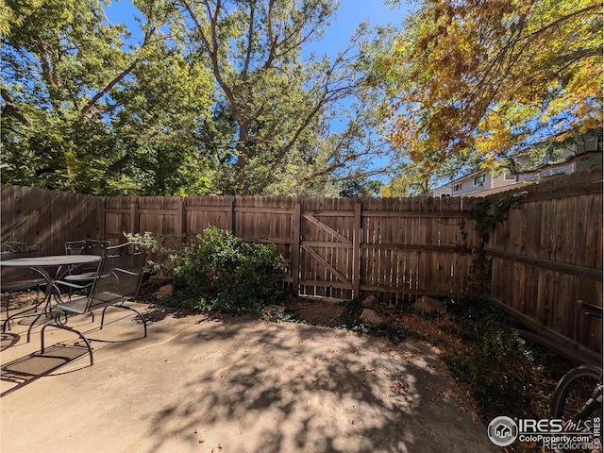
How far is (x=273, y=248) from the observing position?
4730 mm

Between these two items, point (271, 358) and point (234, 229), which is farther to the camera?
point (234, 229)

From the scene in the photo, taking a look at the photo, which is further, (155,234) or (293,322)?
(155,234)

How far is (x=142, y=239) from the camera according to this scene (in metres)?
5.39

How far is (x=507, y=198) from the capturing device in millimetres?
3586

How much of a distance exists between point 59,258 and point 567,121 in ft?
32.0

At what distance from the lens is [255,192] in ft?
29.2

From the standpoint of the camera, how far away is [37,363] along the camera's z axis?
256 centimetres

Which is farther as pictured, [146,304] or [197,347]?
[146,304]

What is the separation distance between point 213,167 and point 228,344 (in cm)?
846

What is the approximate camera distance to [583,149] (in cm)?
825

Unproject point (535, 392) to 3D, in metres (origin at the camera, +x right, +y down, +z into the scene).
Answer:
(1.95, 1.38, 2.17)

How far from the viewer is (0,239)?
14.9ft

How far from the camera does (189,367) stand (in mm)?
2600

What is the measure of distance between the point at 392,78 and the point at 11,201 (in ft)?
24.6

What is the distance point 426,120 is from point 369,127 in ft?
19.5

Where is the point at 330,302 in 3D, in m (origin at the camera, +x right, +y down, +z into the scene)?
(0.54, 1.42, 4.86)

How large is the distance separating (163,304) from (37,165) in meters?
7.38

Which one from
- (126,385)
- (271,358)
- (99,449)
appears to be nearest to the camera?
(99,449)

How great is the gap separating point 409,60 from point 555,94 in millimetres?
3294

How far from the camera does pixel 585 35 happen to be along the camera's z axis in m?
3.22

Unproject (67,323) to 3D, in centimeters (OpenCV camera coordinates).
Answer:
(-324, 134, 359)

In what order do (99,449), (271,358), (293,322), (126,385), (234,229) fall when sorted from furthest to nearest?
1. (234,229)
2. (293,322)
3. (271,358)
4. (126,385)
5. (99,449)
